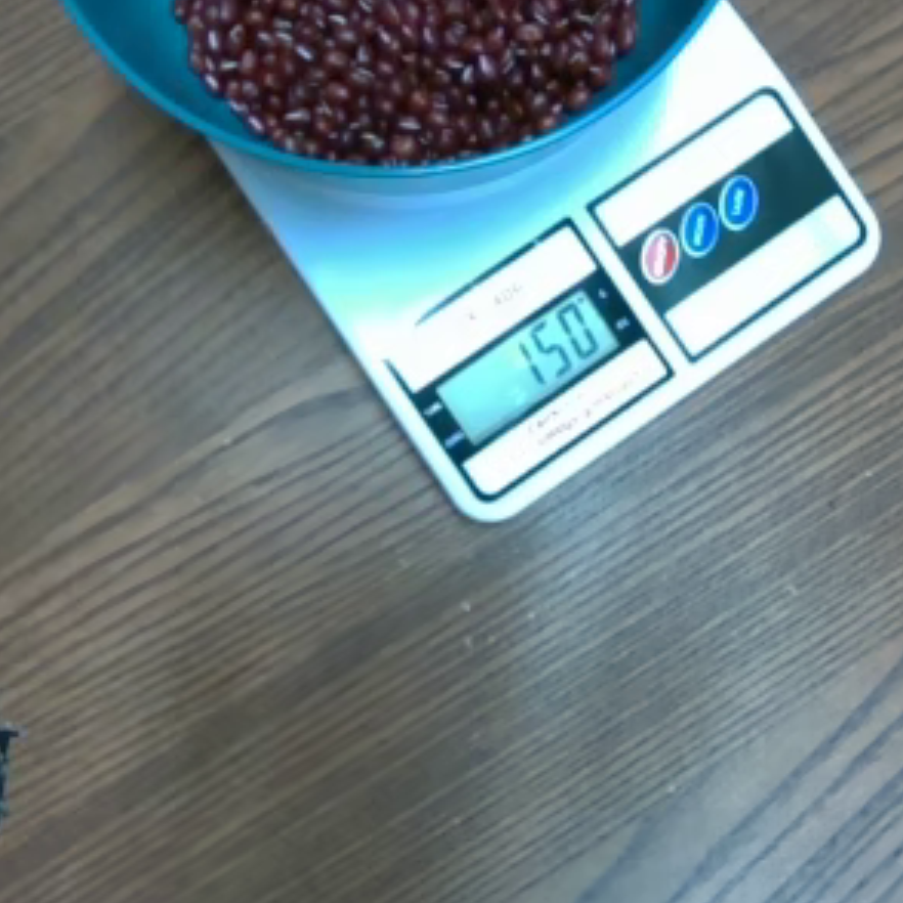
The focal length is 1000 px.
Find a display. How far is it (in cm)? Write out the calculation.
Location: (563, 345)
Edge pixels: (455, 416), (604, 317)
Size in pixels = sqrt((604 - 455)^2 + (416 - 317)^2) = 179 px
Physical size: about 5.2 cm
Depth = focal length * physical size / size in pixels = 1000 * 5.2 / 179 = 29.1 cm
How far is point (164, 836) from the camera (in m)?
0.288
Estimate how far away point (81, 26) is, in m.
0.210
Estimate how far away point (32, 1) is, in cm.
32.0
